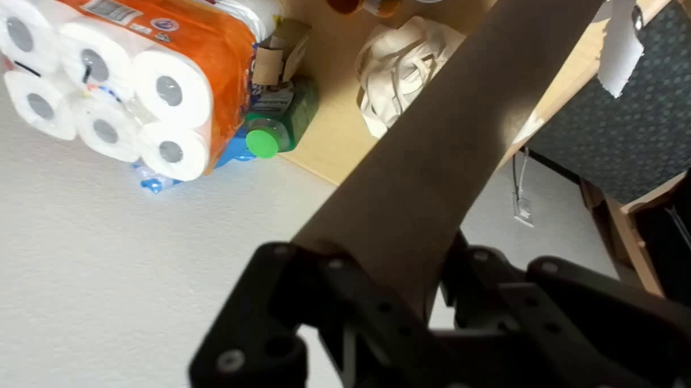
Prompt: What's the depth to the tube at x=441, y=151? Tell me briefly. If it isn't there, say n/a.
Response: Measured from the camera, the tube at x=441, y=151 is 14.5 cm away.

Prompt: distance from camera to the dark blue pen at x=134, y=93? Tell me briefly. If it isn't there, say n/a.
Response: n/a

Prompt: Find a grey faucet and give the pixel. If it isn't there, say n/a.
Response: n/a

